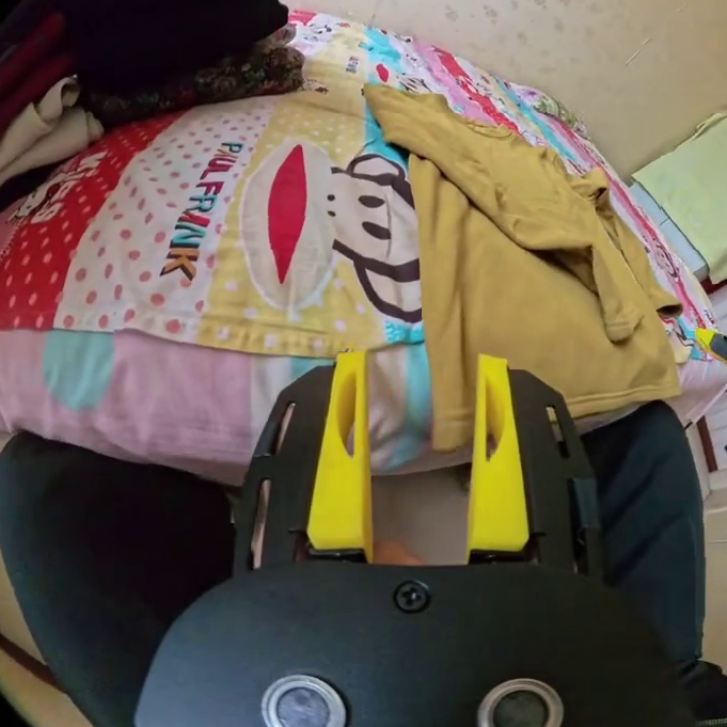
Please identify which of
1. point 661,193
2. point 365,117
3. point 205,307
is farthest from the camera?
point 661,193

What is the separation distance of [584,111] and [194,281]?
8.037ft

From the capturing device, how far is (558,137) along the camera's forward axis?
928mm

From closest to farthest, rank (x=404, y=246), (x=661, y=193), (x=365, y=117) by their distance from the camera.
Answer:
1. (x=404, y=246)
2. (x=365, y=117)
3. (x=661, y=193)

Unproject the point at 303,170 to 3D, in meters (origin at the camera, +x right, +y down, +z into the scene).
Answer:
(-0.071, -0.201, 0.281)

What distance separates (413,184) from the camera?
0.30 metres

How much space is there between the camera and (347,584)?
0.05m

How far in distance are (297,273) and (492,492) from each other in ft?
0.67

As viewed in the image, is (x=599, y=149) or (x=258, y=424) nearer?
(x=258, y=424)

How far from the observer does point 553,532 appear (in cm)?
5.5

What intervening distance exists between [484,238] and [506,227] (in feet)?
0.16

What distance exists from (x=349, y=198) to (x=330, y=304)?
5.20 inches

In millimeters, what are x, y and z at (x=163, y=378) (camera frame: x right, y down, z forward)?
(-137, 10, 185)

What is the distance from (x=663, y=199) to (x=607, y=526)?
269.2 cm

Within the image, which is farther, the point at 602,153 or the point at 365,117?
the point at 602,153

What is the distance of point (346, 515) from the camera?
0.07m

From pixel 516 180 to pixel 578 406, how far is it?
1.268 ft

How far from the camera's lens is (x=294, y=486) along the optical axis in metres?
0.08

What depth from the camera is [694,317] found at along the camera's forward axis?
1.872 feet

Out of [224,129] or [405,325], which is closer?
[405,325]

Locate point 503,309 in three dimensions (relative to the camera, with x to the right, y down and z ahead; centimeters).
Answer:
(13.3, -5.3, 26.5)

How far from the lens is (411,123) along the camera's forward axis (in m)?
0.36

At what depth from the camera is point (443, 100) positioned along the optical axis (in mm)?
482
